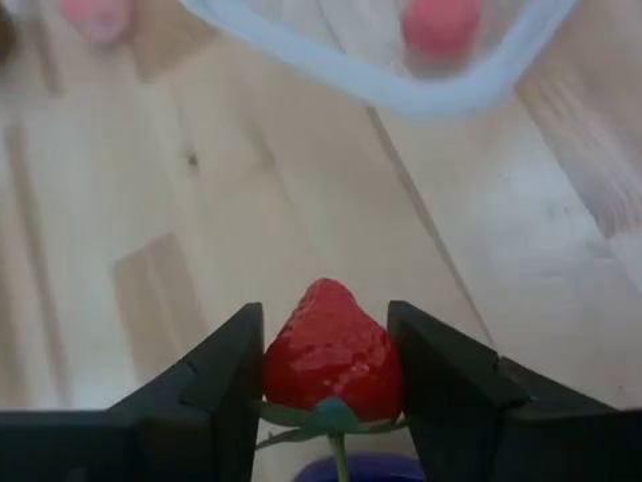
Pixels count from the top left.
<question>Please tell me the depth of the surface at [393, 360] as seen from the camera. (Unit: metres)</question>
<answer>~0.091 metres</answer>
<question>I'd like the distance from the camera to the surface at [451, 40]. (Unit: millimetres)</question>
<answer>~148 millimetres</answer>
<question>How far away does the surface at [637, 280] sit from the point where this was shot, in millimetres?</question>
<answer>~137 millimetres</answer>
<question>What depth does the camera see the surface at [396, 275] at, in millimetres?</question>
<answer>~156 millimetres</answer>
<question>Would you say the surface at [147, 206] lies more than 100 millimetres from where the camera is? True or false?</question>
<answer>true</answer>
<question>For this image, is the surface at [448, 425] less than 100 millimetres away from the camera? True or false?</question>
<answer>true</answer>
